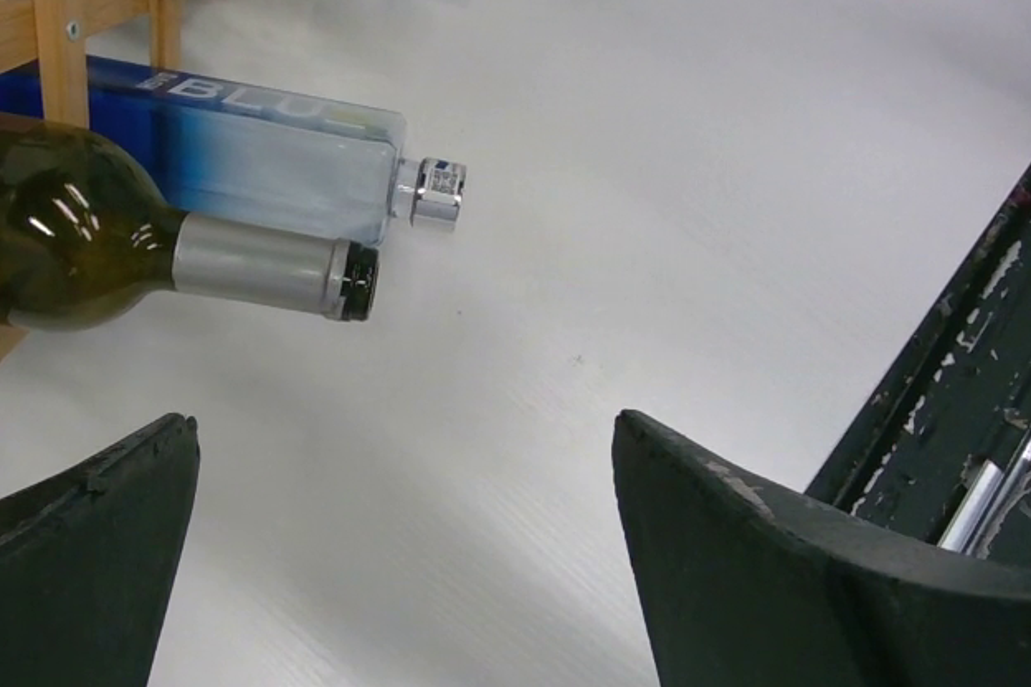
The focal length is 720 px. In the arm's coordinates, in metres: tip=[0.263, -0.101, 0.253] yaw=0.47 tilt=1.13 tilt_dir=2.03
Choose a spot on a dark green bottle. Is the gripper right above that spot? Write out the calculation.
Dark green bottle: pixel (63, 227)
Where the gripper would land: (404, 481)
Offset right in the image ≈ -0.111 m
Offset up in the image ≈ 0.074 m
Image right, in the arm's axes = (cos(yaw), sin(yaw)) = (cos(0.47), sin(0.47)) = (0.892, 0.453)
Image up, in the arm's axes = (-sin(yaw), cos(yaw)) = (-0.453, 0.892)
Move = offset right × image right + offset up × image up = -0.111 × (0.892, 0.453) + 0.074 × (-0.453, 0.892) = (-0.133, 0.016) m
Target = tip + move = (0.263, -0.101) + (-0.133, 0.016) = (0.130, -0.085) m
Distance to move = √((-0.133)² + 0.016²) = 0.134 m
Lined up (within 0.02 m)? 0.134 ≥ 0.02, so no
